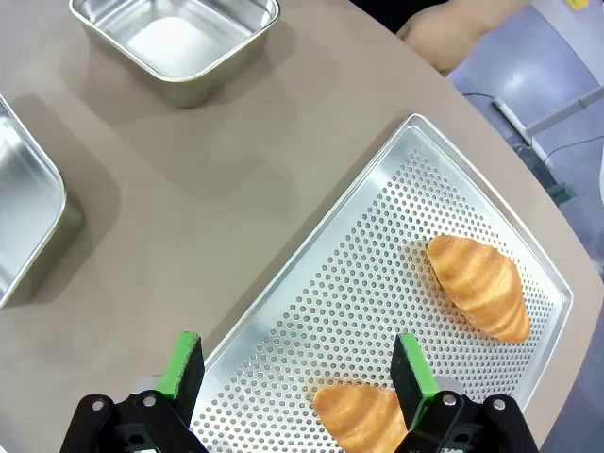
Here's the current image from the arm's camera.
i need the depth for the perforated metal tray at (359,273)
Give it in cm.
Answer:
It's about 27.8 centimeters away.
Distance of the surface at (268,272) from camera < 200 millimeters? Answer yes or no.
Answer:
No
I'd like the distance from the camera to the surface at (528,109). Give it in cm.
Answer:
Around 158.5 centimeters.
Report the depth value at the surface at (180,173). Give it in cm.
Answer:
Its depth is about 26.1 centimeters.
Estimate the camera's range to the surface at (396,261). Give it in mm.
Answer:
287 millimeters.
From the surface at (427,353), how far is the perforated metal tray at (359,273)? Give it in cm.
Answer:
Close to 10.0 centimeters.
